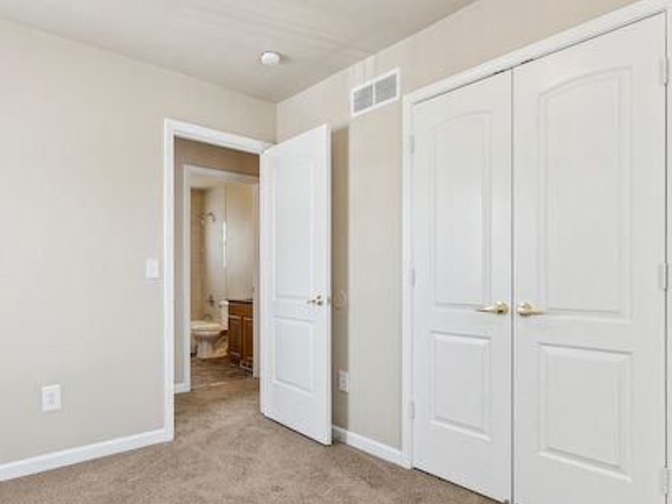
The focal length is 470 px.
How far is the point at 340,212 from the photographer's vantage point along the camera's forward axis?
3.26 meters

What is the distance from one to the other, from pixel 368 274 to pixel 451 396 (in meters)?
0.90

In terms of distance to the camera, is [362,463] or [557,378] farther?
[362,463]

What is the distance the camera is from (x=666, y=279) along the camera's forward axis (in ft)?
5.96

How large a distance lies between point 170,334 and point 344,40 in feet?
7.04

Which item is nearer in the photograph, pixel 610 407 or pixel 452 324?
pixel 610 407

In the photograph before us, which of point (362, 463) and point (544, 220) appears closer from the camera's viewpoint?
point (544, 220)

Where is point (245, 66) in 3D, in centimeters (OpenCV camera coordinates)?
(-60, -120, 316)

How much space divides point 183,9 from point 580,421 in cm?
272

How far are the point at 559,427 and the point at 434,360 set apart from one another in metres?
0.69

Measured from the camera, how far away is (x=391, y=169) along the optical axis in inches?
114

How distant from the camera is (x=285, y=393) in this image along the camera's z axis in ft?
11.2

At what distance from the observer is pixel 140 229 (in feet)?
9.92

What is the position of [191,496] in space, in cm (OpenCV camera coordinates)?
(-73, 124, 226)

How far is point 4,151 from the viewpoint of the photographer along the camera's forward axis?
2.51 metres

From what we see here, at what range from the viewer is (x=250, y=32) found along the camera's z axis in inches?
108

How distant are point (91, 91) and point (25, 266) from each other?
1122mm

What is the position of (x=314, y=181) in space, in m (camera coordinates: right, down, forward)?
(-0.16, -0.46, 3.22)

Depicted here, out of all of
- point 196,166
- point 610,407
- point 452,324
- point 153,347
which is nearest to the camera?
point 610,407

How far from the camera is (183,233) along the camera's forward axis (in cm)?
471

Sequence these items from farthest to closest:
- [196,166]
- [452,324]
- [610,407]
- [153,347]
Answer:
1. [196,166]
2. [153,347]
3. [452,324]
4. [610,407]

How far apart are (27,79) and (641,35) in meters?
2.96

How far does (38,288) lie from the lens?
2.59 meters
